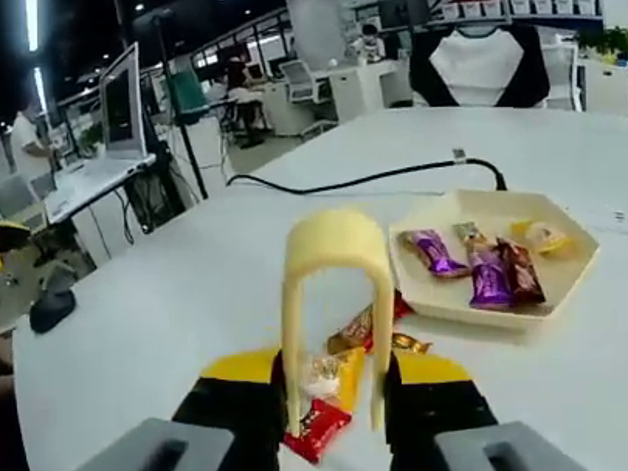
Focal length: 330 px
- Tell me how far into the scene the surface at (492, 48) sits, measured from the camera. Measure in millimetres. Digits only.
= 794
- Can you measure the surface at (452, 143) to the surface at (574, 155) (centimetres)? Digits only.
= 25.8
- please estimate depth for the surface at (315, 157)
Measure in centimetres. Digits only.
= 72.1
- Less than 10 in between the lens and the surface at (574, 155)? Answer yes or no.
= no
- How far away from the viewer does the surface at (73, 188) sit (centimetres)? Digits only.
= 61.8
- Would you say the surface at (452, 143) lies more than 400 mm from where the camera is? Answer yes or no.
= yes
